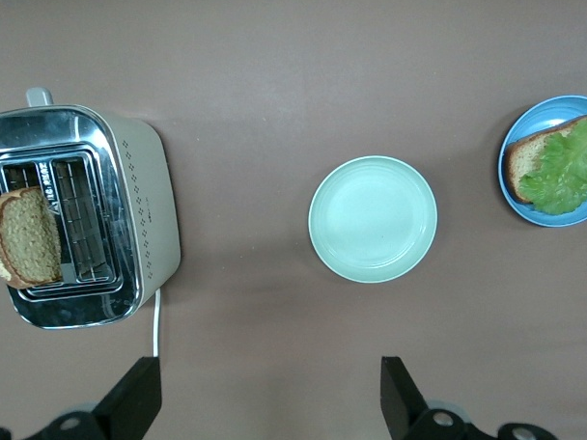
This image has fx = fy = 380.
**Question:** Point to a blue plate, then give the depth in cm. If it isn't there, say "N/A".
**Answer:** (x=552, y=219), 58.4 centimeters

**Question:** Checking: how far is point (x=315, y=166) from my camera right now? Reply in plain English.
**Answer:** It's 58.3 centimeters away.

**Question:** How far from point (x=317, y=162) is point (x=264, y=133)? Reply in plain English.
**Answer:** approx 9.3 centimeters

**Question:** Point to a toaster, then give the depth in cm. If it isn't there, say "N/A".
**Answer:** (x=147, y=208), 46.5 centimeters

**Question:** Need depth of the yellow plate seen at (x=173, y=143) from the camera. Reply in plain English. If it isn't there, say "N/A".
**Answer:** N/A

**Question:** Point to a green lettuce leaf. If it isn't there, say "N/A".
**Answer:** (x=569, y=165)

